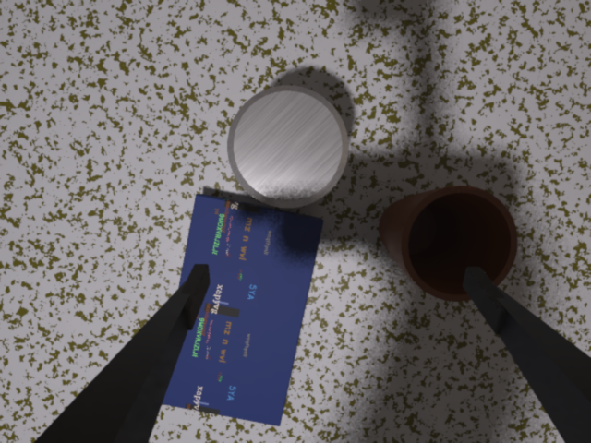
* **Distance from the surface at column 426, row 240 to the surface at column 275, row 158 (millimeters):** 179
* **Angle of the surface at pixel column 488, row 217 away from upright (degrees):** 4
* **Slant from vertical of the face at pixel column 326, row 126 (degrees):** 90
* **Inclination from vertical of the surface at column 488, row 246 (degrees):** 4
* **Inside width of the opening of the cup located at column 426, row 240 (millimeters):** 62
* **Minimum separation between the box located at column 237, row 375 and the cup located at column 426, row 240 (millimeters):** 46
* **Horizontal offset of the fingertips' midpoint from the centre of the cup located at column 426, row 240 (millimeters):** 83
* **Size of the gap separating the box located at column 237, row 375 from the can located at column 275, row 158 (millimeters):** 7
